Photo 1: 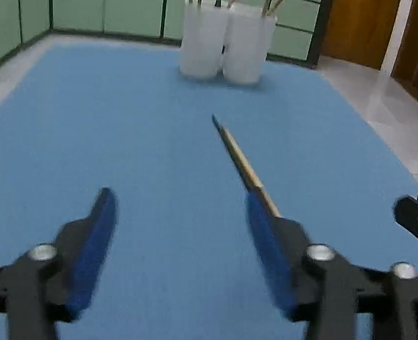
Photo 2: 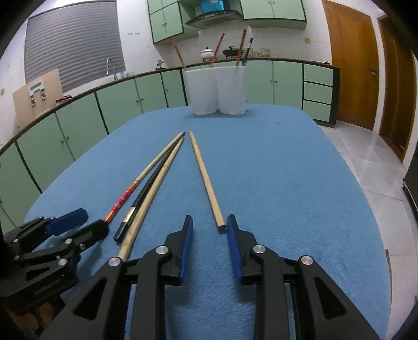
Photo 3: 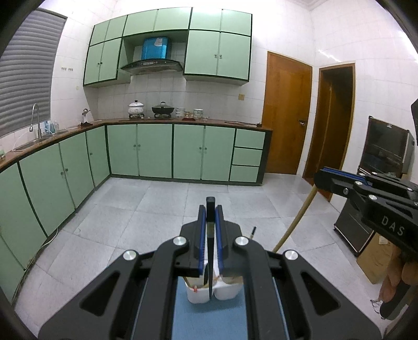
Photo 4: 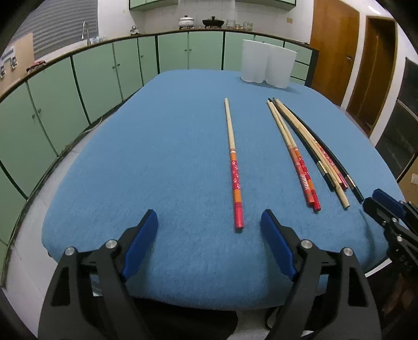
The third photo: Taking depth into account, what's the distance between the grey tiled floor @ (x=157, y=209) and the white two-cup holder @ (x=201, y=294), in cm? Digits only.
128.6
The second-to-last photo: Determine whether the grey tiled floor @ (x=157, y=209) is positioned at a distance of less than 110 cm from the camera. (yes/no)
no
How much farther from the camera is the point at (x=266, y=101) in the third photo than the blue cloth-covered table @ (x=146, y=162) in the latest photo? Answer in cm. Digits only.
200.3
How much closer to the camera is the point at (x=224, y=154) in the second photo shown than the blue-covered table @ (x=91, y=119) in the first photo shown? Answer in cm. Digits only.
12.9
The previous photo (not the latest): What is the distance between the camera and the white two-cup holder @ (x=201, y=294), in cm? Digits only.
28.5
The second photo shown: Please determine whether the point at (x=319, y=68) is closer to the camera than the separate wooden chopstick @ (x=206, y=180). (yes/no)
no
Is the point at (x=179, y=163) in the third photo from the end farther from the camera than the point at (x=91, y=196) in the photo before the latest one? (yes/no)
no
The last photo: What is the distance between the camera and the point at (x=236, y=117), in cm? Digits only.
23.4
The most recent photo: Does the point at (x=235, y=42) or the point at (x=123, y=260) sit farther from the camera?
point at (x=235, y=42)
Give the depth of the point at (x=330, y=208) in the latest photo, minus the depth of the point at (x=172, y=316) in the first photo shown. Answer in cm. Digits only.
-6.3
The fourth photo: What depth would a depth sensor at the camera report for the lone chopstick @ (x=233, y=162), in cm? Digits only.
16.2
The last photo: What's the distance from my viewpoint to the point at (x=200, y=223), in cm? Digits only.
12.1
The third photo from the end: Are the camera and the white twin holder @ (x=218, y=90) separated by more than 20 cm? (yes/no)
yes
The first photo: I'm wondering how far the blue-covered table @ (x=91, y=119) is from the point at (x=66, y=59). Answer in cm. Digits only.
21.6
